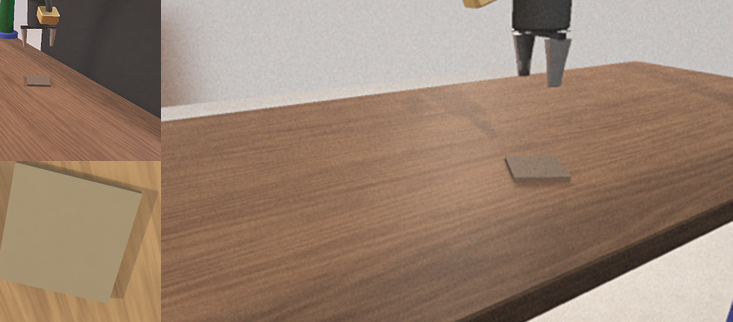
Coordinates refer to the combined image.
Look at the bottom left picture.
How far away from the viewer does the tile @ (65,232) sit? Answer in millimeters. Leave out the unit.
180

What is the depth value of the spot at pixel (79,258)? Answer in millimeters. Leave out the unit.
185

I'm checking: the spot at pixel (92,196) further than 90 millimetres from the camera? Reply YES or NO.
YES.

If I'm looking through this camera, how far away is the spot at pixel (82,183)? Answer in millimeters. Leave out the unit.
172

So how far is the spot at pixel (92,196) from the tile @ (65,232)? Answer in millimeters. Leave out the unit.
22

